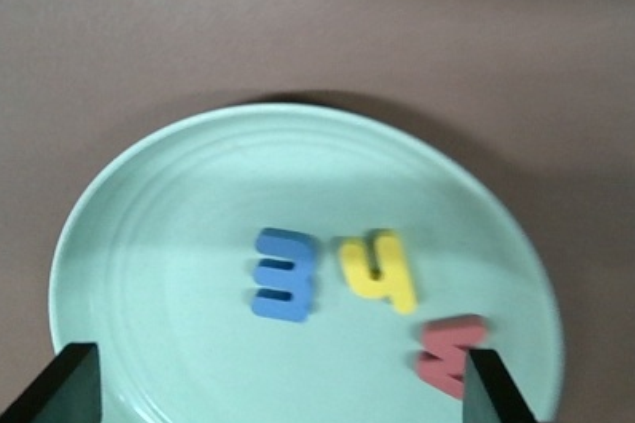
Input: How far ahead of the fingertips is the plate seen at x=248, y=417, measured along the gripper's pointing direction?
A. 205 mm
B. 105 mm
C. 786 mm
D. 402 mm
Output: B. 105 mm
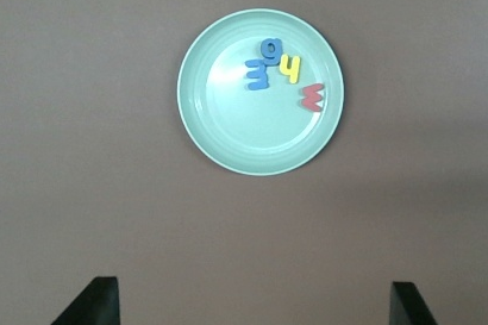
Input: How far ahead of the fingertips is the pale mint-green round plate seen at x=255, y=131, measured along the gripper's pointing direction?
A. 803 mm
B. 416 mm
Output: B. 416 mm
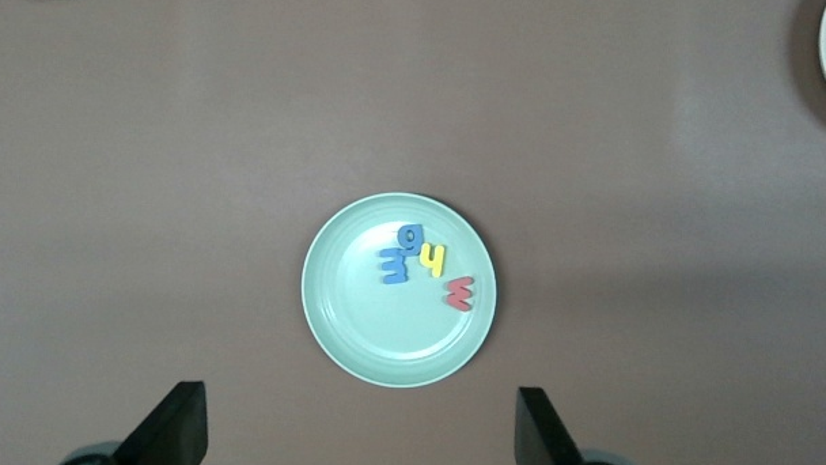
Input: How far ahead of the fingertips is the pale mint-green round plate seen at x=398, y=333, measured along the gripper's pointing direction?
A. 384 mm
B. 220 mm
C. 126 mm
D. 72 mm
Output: A. 384 mm
